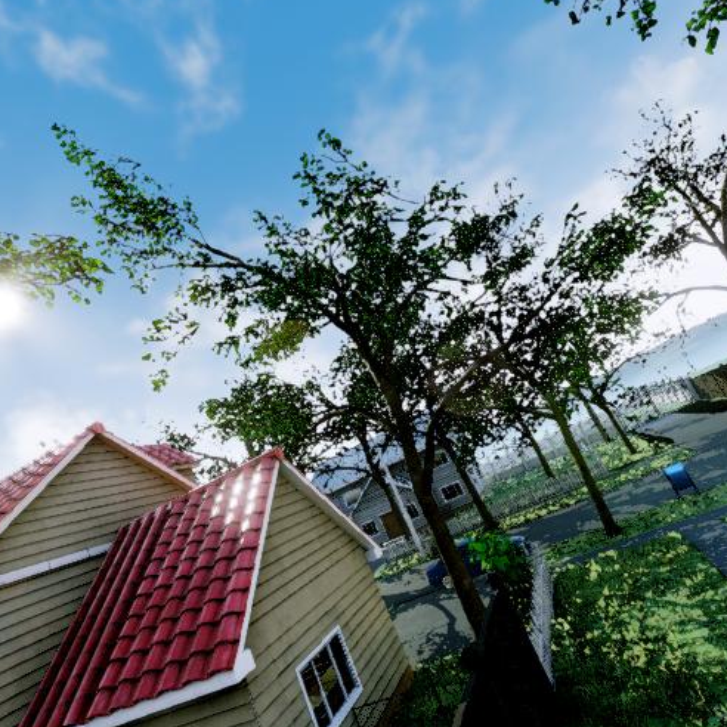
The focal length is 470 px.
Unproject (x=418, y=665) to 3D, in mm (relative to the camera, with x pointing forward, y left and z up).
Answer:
(12919, -1517, -8254)

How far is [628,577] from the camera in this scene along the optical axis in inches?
510

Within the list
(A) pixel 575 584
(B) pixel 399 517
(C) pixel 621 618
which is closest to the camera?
(C) pixel 621 618

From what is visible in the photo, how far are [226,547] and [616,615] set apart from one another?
8851 mm

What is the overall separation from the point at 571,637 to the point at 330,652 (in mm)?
5429

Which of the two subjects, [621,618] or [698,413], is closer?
[621,618]

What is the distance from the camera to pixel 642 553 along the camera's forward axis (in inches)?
555

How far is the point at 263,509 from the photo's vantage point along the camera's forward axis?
32.3ft

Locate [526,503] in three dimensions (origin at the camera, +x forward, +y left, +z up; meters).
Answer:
(31.33, -10.84, -9.28)

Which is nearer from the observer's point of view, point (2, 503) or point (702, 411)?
point (2, 503)

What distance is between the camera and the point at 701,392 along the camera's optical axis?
44.7 m

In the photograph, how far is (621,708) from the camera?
7.74 metres

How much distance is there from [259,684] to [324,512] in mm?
4853

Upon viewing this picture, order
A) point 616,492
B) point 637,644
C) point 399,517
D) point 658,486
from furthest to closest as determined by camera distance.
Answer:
1. point 399,517
2. point 616,492
3. point 658,486
4. point 637,644

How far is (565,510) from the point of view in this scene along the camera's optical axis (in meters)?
25.2

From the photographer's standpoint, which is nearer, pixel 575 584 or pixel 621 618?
pixel 621 618

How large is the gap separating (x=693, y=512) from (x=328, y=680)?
513 inches

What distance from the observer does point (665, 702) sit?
7.55 metres

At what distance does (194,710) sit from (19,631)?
452 cm

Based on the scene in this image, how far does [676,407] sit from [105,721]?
54.6 m

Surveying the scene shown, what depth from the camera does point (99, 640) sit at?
970 centimetres

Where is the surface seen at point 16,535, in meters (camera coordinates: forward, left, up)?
(10.55, 7.68, -3.82)

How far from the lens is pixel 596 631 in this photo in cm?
1058
